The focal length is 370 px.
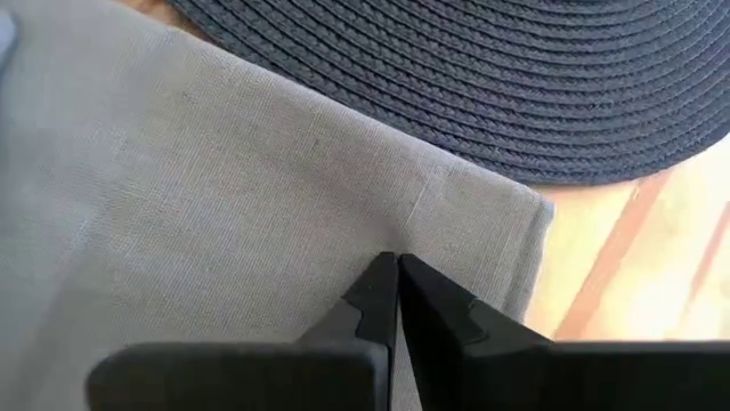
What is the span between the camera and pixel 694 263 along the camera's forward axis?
14.4 cm

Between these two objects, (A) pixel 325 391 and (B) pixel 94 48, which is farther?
(B) pixel 94 48

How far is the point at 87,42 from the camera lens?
0.313 feet

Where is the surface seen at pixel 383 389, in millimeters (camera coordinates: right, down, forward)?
(2, 18, 38)

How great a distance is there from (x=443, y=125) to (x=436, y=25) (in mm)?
32

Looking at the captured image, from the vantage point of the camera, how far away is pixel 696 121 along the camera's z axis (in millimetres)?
148

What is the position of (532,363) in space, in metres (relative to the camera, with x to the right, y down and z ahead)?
(0.018, 0.017, 0.039)

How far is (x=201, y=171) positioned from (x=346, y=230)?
1.67 inches

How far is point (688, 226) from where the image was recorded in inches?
5.70

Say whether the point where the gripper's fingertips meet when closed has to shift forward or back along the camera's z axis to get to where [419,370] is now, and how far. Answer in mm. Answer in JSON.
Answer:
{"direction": "back", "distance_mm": 26}

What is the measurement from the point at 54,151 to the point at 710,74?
0.232 meters

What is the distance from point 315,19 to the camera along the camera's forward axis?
0.350ft

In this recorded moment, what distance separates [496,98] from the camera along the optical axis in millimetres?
122

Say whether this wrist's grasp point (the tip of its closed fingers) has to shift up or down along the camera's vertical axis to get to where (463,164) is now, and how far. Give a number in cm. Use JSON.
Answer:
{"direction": "up", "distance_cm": 3.3}

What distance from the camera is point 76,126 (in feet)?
0.306

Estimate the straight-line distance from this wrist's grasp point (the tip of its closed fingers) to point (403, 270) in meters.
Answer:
0.017

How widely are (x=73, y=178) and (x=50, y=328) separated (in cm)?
3.7

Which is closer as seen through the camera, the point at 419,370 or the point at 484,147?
the point at 419,370

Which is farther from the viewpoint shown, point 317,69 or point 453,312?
point 317,69

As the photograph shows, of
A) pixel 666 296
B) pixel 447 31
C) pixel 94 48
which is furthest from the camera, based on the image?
pixel 666 296

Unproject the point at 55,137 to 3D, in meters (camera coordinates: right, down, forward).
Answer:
(-0.079, -0.018, 0.092)

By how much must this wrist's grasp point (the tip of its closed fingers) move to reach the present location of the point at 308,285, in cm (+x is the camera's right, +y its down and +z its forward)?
(-2.7, 0.2, -0.7)

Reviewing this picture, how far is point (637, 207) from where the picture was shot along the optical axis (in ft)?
0.452

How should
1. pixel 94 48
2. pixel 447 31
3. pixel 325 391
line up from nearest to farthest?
pixel 325 391 < pixel 94 48 < pixel 447 31

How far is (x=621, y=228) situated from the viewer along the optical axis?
0.135m

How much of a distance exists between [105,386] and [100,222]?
73mm

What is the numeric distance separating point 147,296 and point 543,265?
119 mm
